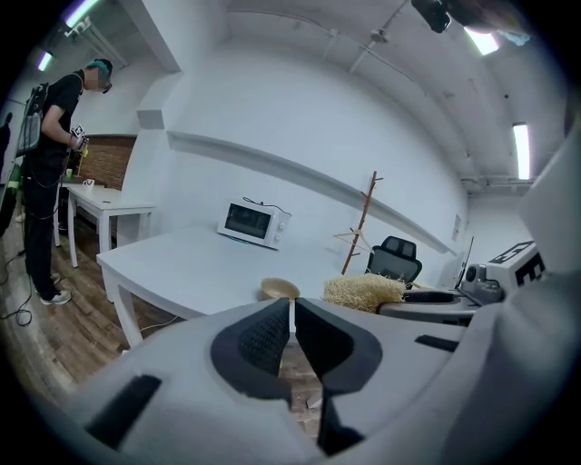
Prompt: Q: distance between the surface at (347, 117) and the surface at (275, 197) in mm? Use a full sentence.
Response: Going straight from the surface at (347, 117) to the surface at (275, 197) covers 1172 mm.

Prompt: Where along the depth axis is the surface at (334, 141), counting from the camera in mm? Use a full sentence.
Response: Measured from the camera, the surface at (334, 141) is 1171 mm away.

Prompt: If you measured straight from the surface at (334, 141) to the surface at (334, 202) with a ruler, what would you get in mm? Use a full sentence.
Response: The segment joining the surface at (334, 141) and the surface at (334, 202) has a length of 630 mm.

